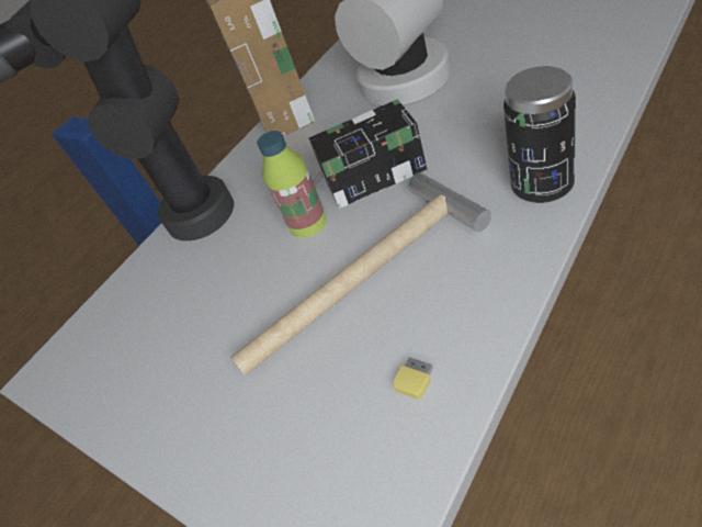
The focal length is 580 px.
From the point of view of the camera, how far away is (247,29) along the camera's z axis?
0.763m

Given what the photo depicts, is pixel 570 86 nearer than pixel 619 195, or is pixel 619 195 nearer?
pixel 570 86

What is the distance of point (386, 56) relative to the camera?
80.0cm

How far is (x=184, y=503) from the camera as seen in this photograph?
1.731 feet

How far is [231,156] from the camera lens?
88.6cm

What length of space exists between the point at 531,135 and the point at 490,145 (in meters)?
0.161

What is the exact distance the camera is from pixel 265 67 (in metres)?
0.804

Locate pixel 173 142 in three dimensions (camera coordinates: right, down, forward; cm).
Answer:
(-21.4, -14.7, 70.3)

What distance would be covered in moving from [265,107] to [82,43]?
0.993 feet

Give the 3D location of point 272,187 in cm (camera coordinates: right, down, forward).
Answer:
(-9.0, -8.7, 66.5)

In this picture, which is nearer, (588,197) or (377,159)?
(588,197)

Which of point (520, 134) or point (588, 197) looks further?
point (588, 197)

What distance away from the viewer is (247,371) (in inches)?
23.30

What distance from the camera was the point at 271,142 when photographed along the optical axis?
63.7 centimetres

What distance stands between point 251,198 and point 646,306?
1.218m

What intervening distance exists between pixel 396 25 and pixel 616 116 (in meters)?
0.299

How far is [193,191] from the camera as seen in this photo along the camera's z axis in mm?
747
